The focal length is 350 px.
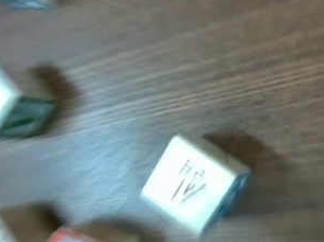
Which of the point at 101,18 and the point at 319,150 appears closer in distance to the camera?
the point at 319,150

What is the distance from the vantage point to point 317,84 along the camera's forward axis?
0.476 ft

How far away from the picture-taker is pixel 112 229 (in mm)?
178

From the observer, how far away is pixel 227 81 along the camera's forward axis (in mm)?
163

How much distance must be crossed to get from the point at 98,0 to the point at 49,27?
0.114ft

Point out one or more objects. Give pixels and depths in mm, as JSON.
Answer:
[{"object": "blue-marked cube", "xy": [195, 181], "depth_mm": 135}]

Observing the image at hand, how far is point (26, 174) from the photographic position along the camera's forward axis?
212 mm

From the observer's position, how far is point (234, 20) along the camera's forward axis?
0.16m

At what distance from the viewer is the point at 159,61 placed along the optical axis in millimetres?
179

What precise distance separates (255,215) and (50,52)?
144 mm

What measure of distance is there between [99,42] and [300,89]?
0.11 meters

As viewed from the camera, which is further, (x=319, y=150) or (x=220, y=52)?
(x=220, y=52)

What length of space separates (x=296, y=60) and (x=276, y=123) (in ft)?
0.09

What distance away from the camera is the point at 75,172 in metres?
0.20

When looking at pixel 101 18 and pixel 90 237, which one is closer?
pixel 90 237

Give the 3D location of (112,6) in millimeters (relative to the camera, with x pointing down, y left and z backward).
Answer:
(-61, 26, -193)

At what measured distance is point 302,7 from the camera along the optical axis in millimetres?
150

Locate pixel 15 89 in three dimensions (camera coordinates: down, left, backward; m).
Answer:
(-0.015, 0.072, -0.182)
